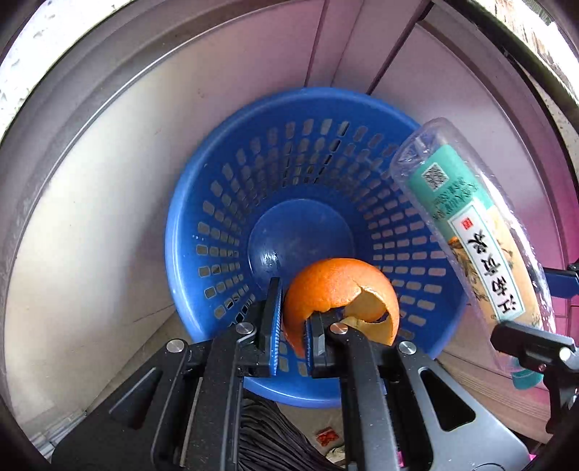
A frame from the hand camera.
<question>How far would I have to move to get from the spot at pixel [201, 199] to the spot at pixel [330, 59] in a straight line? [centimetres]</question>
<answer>17.9 cm</answer>
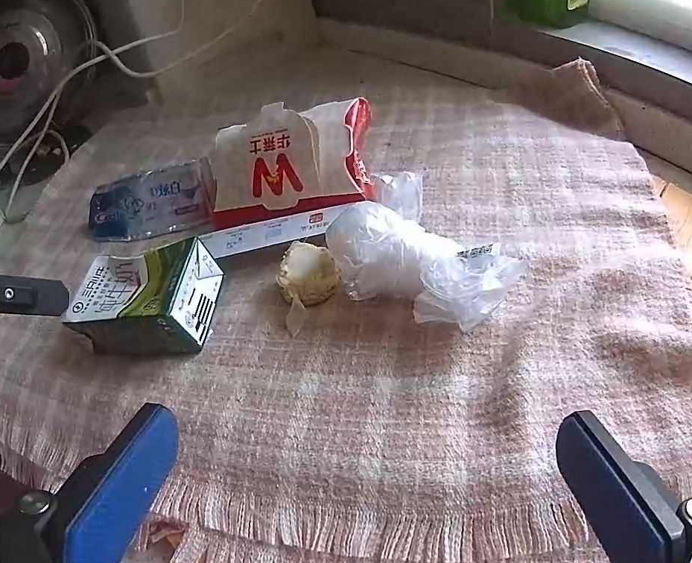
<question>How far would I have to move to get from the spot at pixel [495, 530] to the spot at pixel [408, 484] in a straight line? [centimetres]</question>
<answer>4.7 cm</answer>
